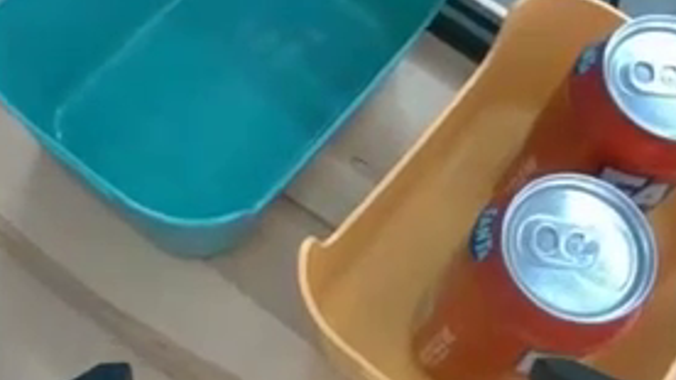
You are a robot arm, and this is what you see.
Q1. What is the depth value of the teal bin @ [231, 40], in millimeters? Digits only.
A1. 438

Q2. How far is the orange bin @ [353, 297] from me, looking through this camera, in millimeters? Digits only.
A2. 387

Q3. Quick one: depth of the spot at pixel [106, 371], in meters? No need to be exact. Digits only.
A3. 0.10

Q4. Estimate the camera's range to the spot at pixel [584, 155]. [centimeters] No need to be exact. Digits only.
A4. 32

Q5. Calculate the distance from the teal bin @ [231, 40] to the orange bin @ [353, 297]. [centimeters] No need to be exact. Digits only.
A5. 16

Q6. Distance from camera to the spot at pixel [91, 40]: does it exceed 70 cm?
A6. No.

